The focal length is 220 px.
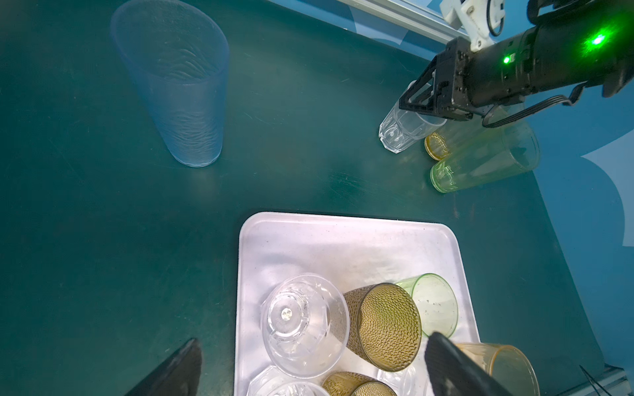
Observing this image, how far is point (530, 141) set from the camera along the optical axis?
1.102 ft

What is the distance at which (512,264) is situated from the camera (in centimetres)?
46.4

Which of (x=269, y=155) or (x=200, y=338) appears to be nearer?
(x=200, y=338)

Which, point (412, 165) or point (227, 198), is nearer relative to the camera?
point (227, 198)

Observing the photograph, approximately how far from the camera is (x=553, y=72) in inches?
7.25

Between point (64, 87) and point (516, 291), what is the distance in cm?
77.6

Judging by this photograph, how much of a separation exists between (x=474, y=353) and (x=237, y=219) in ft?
1.170

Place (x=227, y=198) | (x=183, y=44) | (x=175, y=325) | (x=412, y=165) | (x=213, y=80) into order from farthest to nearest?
(x=412, y=165) → (x=227, y=198) → (x=175, y=325) → (x=183, y=44) → (x=213, y=80)

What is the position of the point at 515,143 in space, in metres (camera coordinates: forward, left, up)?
(0.342, -0.312, 0.108)

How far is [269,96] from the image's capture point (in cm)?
35.8

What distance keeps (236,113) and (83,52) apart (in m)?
0.185

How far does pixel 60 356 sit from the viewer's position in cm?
20.0

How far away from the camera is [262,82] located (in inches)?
14.18

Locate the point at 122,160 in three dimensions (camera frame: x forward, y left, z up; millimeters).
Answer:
(259, 223, 64)

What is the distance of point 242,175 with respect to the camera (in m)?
0.306

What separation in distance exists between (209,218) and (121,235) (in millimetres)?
89

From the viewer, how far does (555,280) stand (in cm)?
50.2

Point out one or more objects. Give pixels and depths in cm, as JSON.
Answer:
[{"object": "tall orange tumbler", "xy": [438, 145], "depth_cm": 44.0}]
